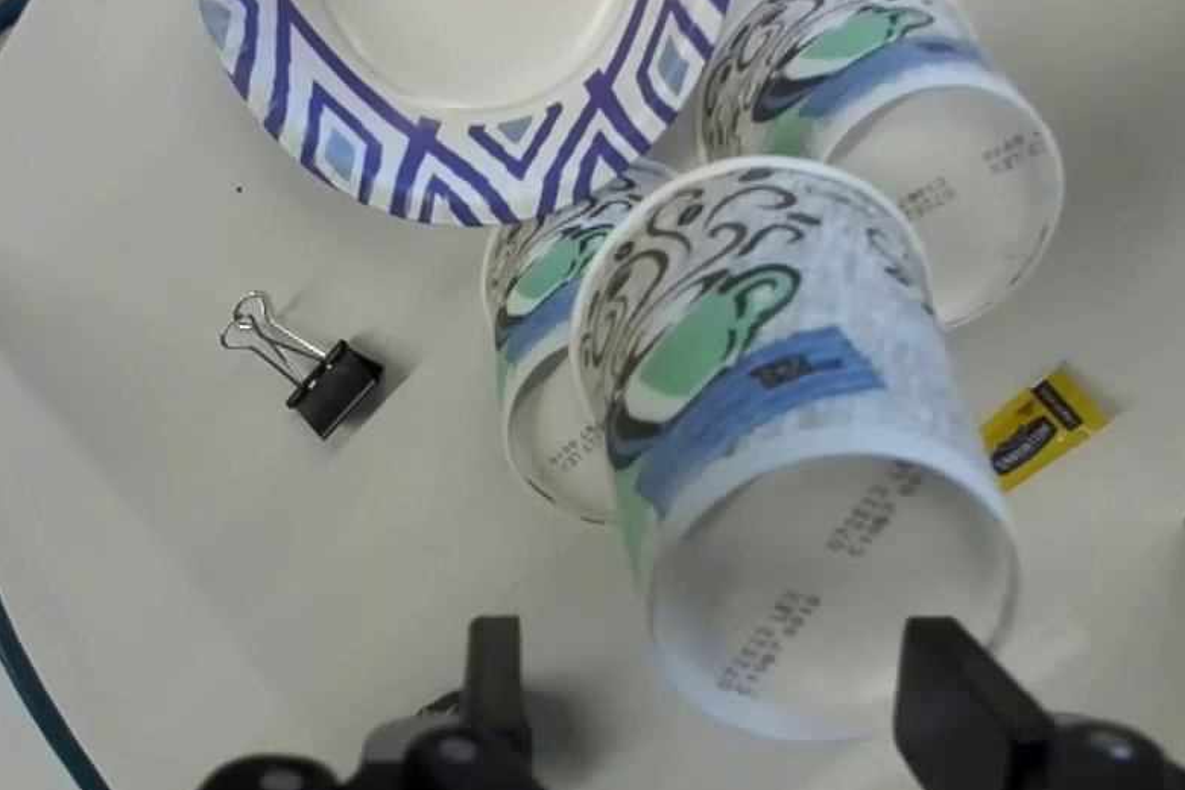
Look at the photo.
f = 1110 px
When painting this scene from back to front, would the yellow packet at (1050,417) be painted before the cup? yes
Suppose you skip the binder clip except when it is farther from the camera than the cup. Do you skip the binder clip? no
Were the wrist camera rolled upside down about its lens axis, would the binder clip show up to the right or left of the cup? right
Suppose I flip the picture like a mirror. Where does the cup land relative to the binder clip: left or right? left
